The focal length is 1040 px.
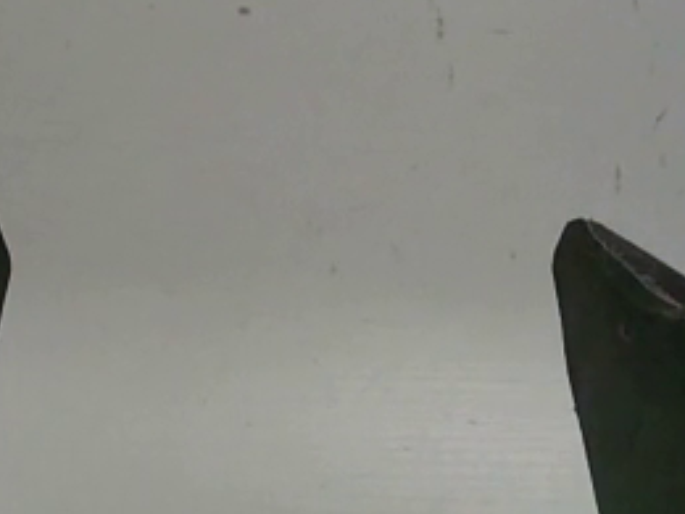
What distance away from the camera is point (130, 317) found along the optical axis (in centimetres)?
48.0

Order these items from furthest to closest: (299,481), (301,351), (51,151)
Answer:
(51,151) > (301,351) > (299,481)

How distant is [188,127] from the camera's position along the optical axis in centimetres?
53.5

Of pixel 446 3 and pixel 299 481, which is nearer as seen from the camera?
pixel 299 481

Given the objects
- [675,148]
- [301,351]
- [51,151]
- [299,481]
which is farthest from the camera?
[51,151]

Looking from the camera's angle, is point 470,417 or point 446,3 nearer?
point 470,417

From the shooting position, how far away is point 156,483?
437mm

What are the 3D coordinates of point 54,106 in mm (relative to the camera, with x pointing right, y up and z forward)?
(-157, 82, 553)

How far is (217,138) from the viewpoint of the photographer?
52.8cm

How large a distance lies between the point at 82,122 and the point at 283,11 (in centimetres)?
12.7

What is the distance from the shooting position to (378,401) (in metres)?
0.45

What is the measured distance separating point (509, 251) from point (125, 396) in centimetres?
18.3

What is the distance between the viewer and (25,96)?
559mm

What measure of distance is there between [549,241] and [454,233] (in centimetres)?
4.3

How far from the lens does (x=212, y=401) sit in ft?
1.49

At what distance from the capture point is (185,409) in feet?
1.48

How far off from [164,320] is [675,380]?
0.39m

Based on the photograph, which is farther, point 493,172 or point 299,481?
point 493,172

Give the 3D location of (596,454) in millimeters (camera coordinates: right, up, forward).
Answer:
(32, -24, 133)

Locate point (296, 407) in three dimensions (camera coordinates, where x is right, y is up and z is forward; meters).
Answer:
(-0.020, -0.062, 0.447)

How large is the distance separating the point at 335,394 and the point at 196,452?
0.207 feet

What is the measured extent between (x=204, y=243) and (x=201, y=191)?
0.102 feet

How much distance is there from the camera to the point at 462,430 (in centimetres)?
43.4
